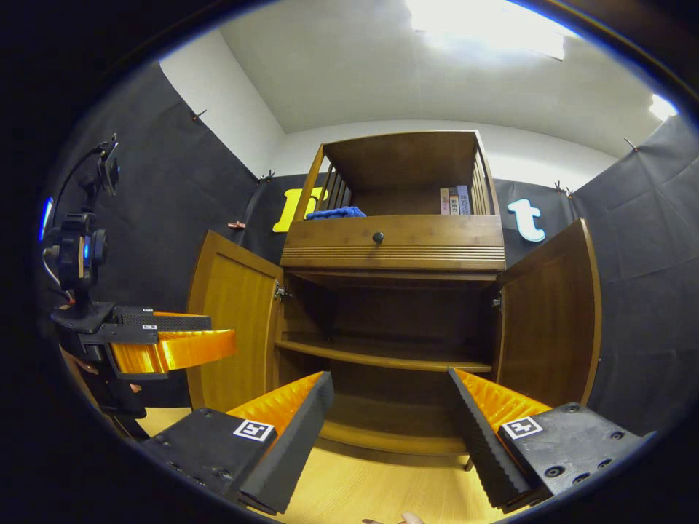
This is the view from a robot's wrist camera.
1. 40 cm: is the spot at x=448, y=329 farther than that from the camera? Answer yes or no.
yes
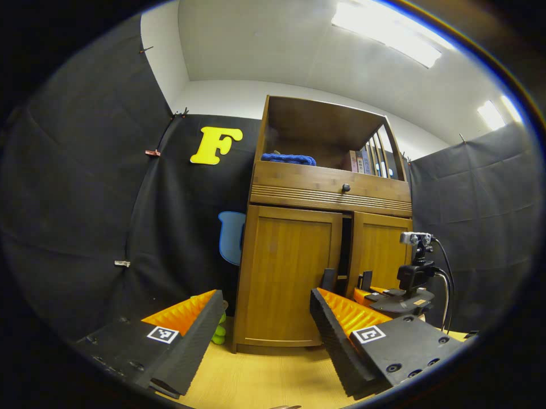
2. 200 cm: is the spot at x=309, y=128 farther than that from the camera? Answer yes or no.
no
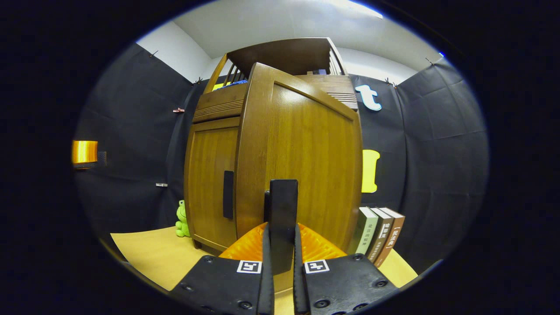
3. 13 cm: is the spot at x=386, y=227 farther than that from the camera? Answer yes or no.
yes
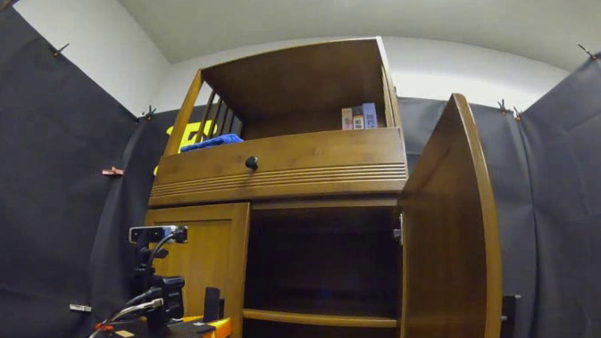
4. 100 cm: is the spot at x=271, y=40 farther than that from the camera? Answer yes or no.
yes
